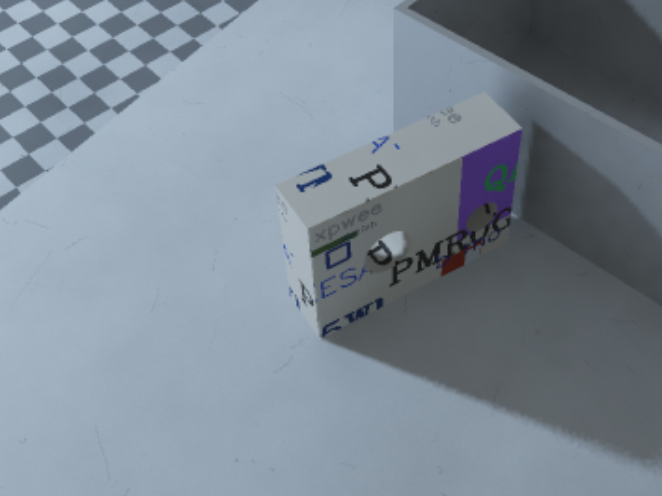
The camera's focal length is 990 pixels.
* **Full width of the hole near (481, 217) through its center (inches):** 0.5 inches
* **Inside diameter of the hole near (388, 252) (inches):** 0.7 inches
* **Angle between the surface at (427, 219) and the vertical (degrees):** 0°
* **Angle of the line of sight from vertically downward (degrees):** 39°
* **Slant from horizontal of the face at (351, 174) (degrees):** 0°
